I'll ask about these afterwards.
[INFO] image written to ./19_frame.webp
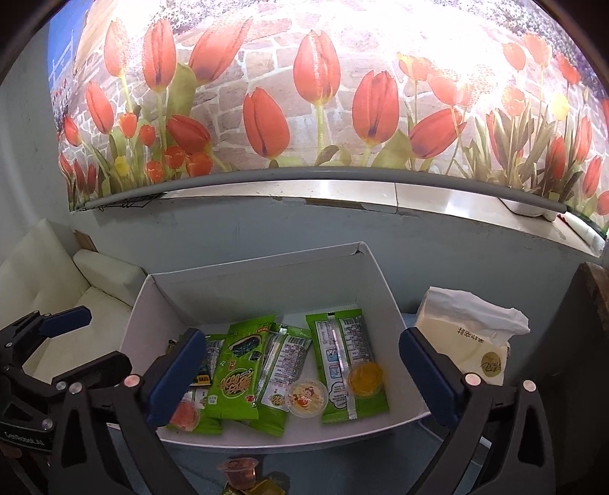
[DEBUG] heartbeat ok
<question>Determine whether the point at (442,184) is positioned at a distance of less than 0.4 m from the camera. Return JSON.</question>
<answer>{"result": true}</answer>
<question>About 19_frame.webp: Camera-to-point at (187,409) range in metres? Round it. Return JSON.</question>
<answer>{"result_m": 0.22}</answer>
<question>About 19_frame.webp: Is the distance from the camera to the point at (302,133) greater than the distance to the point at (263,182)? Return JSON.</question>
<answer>{"result": false}</answer>
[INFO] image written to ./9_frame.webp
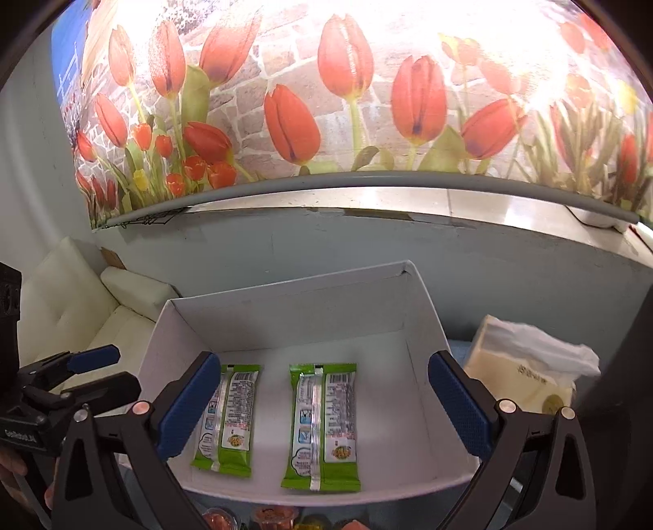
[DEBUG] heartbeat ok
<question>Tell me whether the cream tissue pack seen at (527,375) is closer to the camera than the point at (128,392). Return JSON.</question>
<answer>{"result": false}</answer>
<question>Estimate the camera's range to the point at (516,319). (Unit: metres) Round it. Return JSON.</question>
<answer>{"result_m": 0.32}</answer>
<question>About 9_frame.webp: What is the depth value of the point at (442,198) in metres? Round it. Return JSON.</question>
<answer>{"result_m": 0.30}</answer>
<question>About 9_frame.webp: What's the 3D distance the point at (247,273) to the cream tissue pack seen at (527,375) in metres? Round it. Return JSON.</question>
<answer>{"result_m": 0.50}</answer>
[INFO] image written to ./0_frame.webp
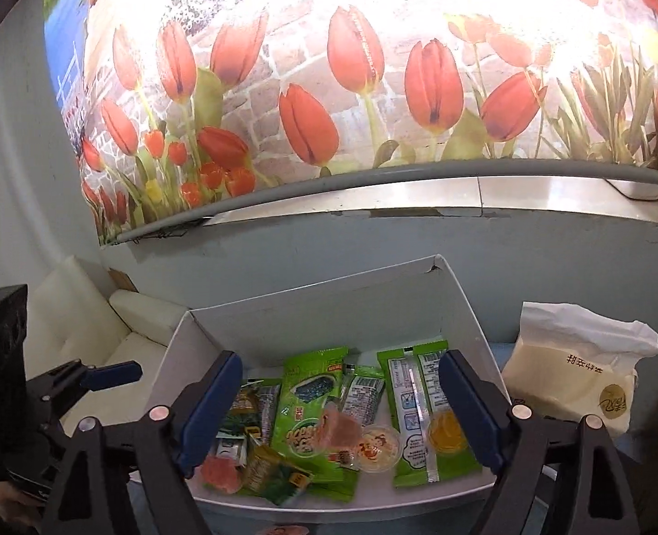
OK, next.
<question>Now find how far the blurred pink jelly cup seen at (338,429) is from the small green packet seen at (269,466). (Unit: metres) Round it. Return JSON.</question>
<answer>{"result_m": 0.07}</answer>
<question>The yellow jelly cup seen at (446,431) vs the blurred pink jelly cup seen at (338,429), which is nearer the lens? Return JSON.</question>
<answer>{"result": "yellow jelly cup"}</answer>
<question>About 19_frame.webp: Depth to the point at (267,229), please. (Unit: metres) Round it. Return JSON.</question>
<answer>{"result_m": 0.41}</answer>
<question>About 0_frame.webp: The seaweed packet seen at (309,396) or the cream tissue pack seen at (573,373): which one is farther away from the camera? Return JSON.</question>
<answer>{"result": "seaweed packet"}</answer>
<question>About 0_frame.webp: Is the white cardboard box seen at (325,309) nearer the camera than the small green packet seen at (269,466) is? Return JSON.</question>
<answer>{"result": false}</answer>
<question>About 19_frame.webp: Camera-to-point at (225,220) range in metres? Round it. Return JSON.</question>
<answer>{"result_m": 0.43}</answer>
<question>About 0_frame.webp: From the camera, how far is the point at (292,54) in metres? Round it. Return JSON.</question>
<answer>{"result_m": 0.24}</answer>
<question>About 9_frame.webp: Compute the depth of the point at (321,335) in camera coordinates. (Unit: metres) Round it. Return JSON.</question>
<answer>{"result_m": 0.31}</answer>
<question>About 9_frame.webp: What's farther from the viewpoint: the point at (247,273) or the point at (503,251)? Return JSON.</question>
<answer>{"result": "point at (247,273)"}</answer>
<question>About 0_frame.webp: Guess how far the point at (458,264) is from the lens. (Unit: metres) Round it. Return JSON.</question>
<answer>{"result_m": 0.34}</answer>
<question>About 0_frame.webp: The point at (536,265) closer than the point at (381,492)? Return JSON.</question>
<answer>{"result": false}</answer>
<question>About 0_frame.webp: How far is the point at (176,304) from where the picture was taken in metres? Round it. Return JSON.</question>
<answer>{"result_m": 0.79}</answer>
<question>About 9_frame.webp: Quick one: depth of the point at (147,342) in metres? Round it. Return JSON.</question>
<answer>{"result_m": 0.73}</answer>
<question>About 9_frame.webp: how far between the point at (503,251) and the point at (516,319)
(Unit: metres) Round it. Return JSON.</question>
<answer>{"result_m": 0.14}</answer>
